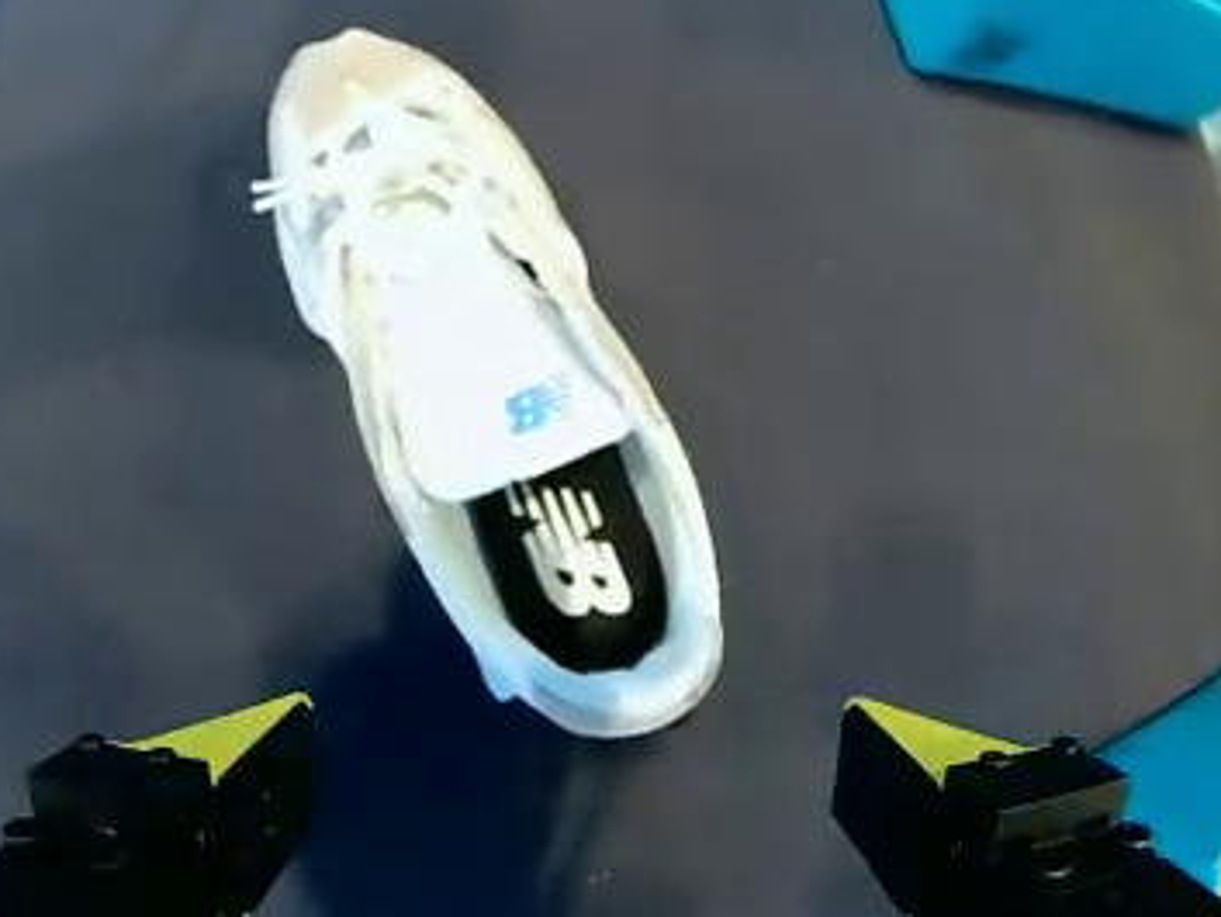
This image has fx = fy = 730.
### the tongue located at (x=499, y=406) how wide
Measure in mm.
About 52 mm.

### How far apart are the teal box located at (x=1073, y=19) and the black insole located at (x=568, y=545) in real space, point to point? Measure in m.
0.380 m or so.

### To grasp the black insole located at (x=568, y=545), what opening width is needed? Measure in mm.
Somewhere near 47 mm.

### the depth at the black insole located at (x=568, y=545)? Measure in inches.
The black insole located at (x=568, y=545) sits about 8.1 in away.

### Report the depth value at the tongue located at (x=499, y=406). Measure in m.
Its depth is about 0.202 m.

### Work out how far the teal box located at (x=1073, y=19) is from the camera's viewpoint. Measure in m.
About 0.276 m.

